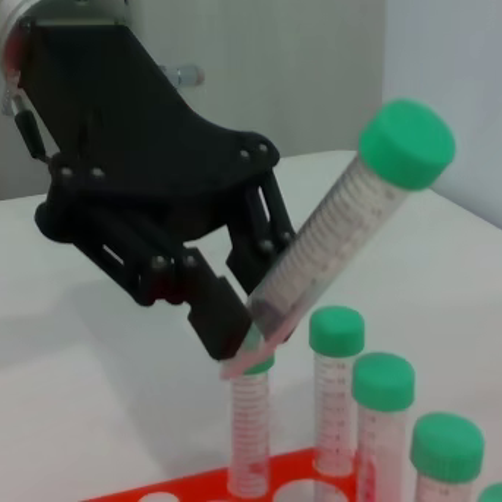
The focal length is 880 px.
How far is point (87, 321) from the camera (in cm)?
59.8
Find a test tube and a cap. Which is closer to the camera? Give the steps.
Test tube: at (248, 476), depth: about 34.6 cm
Cap: at (447, 454), depth: about 26.1 cm
Depths: 26.1 < 34.6
Closer: cap
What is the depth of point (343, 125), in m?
1.260
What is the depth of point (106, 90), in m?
0.342
